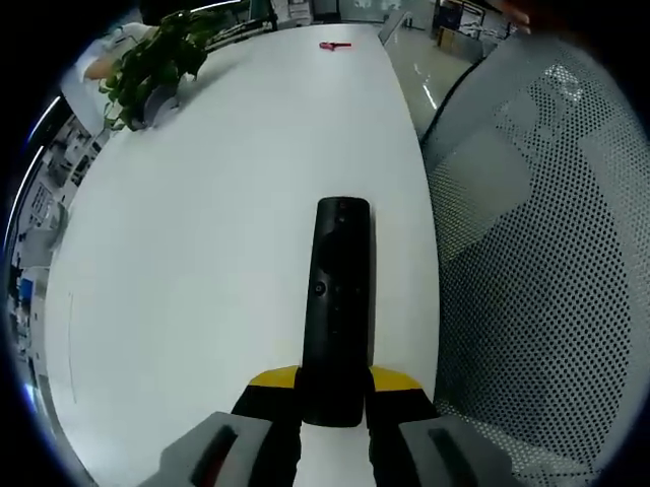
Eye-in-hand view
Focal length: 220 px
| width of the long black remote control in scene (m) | 0.034 |
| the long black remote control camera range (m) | 0.099 |
